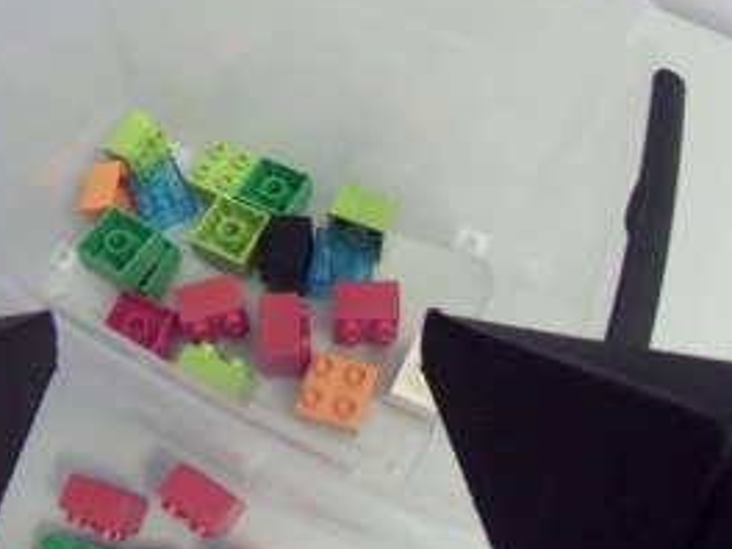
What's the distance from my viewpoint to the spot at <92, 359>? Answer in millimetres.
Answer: 136 millimetres.
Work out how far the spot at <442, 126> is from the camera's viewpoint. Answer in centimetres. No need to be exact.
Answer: 27 centimetres.
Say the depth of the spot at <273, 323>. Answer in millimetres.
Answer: That's 293 millimetres.
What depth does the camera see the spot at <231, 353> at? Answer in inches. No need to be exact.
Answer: That's 12 inches.
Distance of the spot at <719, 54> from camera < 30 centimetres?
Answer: no
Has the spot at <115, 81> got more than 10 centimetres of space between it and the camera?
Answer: yes
